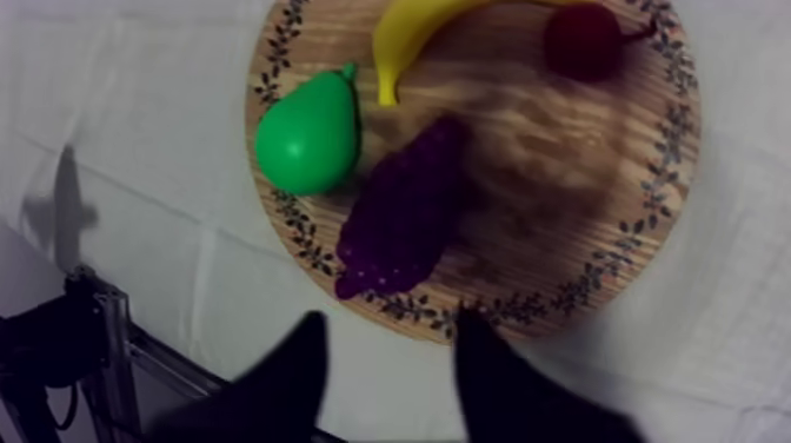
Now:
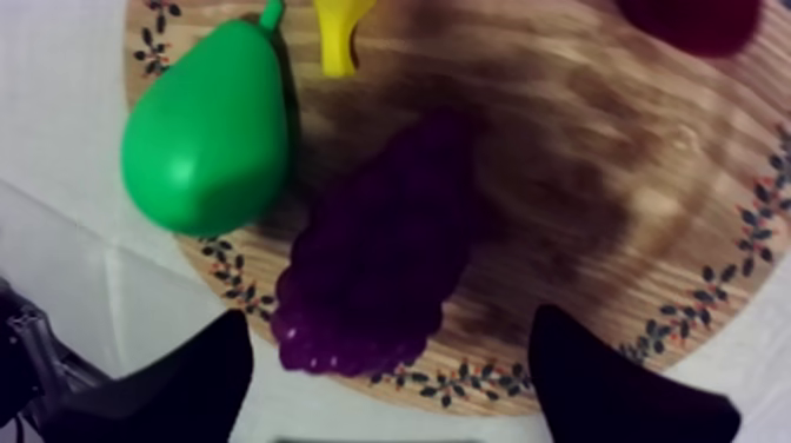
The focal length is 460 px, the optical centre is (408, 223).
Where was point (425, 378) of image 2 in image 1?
[434, 313]
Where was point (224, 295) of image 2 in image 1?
[297, 254]
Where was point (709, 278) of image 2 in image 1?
[625, 230]
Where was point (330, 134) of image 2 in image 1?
[379, 144]
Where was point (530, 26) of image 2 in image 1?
[496, 78]
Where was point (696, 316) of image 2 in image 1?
[620, 259]
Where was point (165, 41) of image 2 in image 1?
[278, 83]
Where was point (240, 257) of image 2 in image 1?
[313, 226]
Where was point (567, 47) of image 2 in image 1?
[518, 89]
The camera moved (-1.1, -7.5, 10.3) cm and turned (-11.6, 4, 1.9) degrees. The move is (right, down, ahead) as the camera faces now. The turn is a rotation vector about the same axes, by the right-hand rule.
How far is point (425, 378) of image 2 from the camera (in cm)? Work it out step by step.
In image 1: (434, 313)
Lens distortion: small
Corrected for the turn = (434, 313) rotated by (11.6, -4, -1.9) degrees = (403, 218)
Shift in y = 218 - 378 = -160 px
Pixels from centre = 218 - 223 = -5 px
Depth = (focal length * move down - pixels from centre * move ahead) / shift = (460 * (-7.5) - (-5) * 10.3) / (-160) = (-3450 - (-51.5)) / (-160) = -3398.5 / (-160) = 21.2 cm
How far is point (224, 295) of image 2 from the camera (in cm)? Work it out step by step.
In image 1: (297, 254)
Lens distortion: too large to triangulate
Depth ~ 21.5 cm
